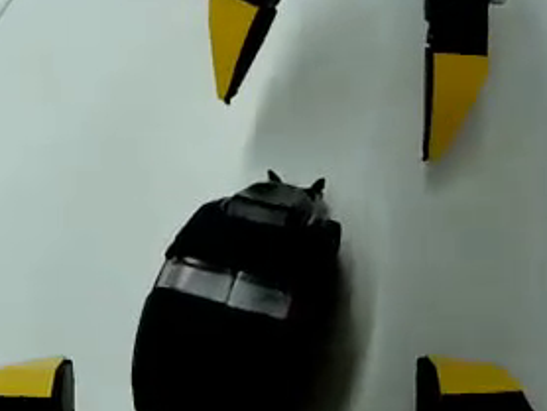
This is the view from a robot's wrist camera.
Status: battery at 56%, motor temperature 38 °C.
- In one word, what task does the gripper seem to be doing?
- Grasping
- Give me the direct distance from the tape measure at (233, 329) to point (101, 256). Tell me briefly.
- approx 0.122 meters
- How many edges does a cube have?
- A cube has 12 edges.
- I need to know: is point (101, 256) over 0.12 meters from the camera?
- yep
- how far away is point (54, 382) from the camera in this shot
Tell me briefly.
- Estimated at 0.085 meters.
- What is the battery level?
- The battery level is 56%.
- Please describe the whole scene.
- A rounded black object with grey panels and two small pointed tips at one end rests on a plain, pale surface. Black and yellow gripper parts show at the top and bottom edges of the view.
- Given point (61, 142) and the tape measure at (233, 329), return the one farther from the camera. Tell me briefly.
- Point (61, 142), by depth.
